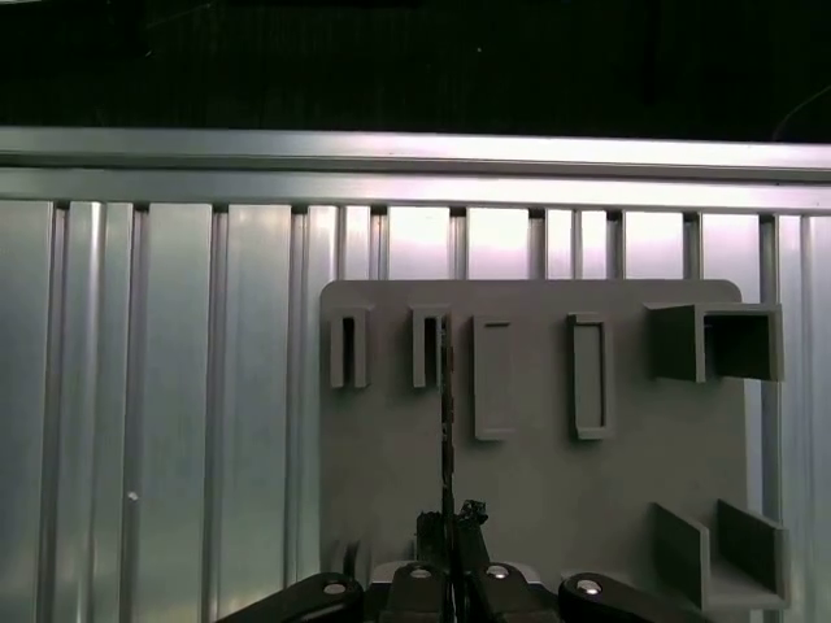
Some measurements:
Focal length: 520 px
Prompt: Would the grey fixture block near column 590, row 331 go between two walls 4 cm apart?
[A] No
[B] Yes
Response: [B] Yes

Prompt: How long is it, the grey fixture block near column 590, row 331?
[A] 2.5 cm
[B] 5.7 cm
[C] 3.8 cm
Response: [B] 5.7 cm

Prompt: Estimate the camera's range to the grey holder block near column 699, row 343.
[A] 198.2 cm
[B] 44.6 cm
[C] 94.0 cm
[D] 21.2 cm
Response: [D] 21.2 cm

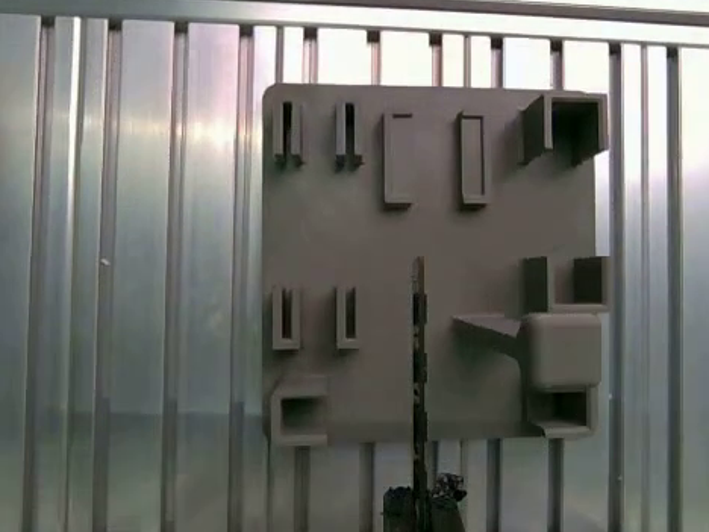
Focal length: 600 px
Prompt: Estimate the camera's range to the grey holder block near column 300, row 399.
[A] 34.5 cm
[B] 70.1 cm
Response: [A] 34.5 cm

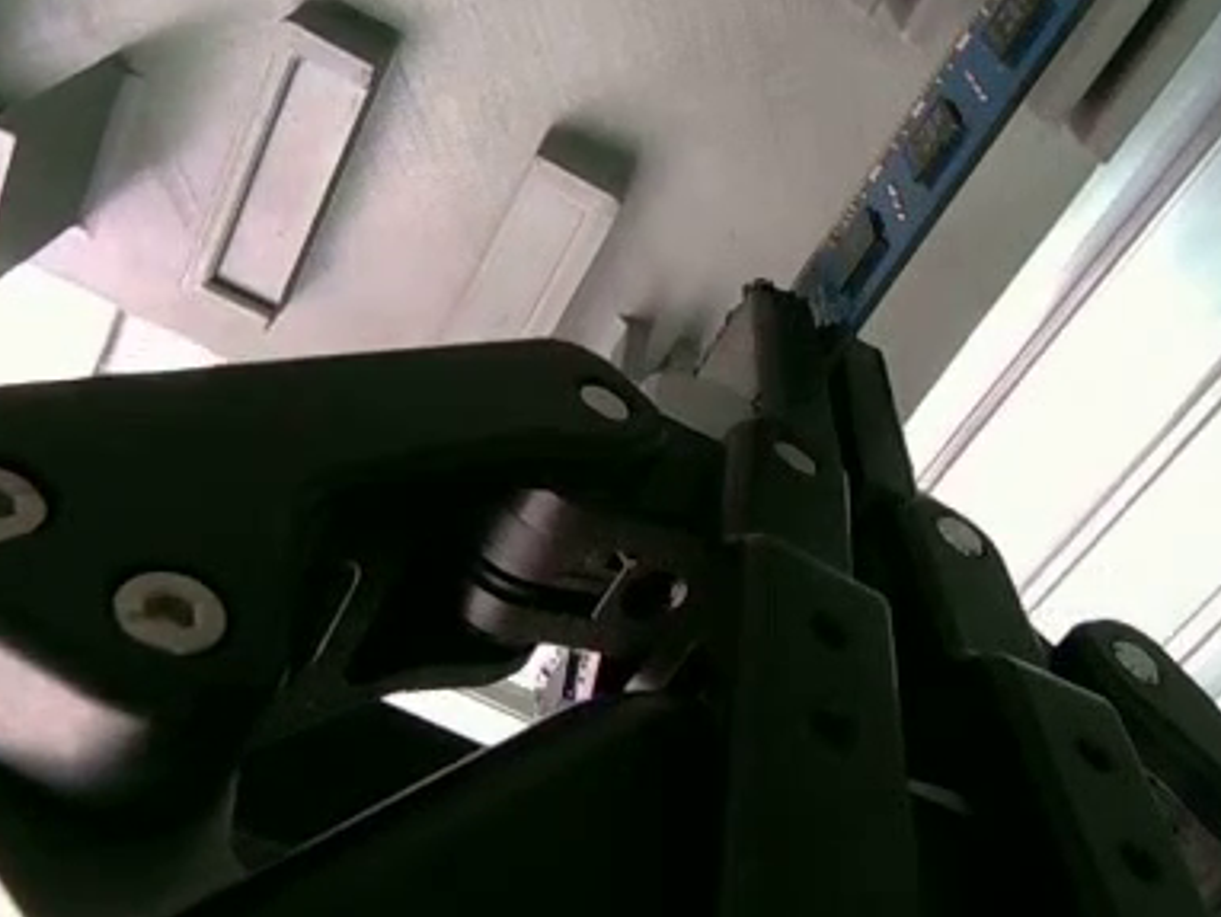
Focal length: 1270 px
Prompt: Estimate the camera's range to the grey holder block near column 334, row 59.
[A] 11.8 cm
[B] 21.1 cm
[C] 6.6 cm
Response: [B] 21.1 cm

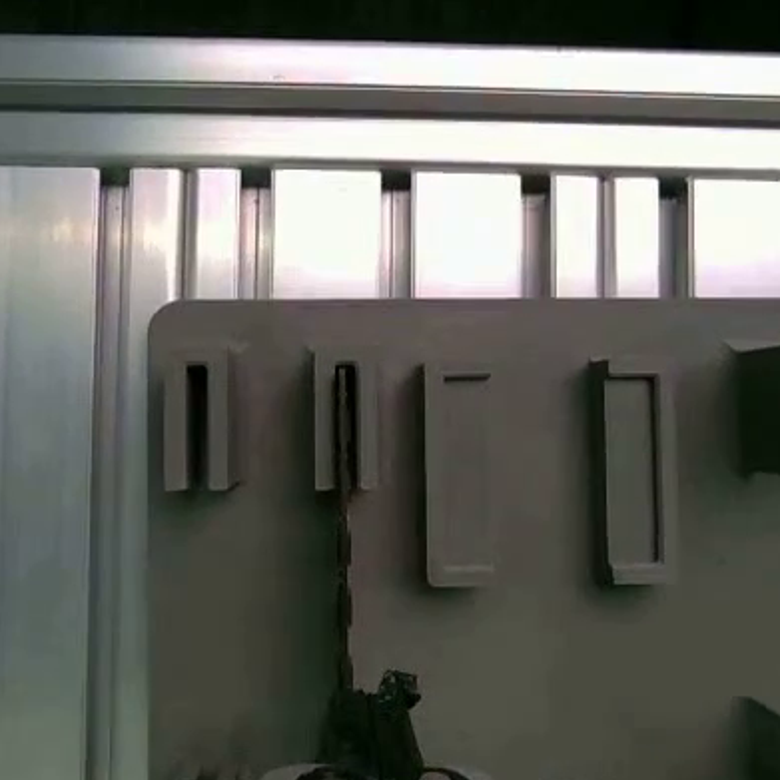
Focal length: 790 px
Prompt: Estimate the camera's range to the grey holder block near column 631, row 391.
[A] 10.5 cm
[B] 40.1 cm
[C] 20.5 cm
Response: [C] 20.5 cm

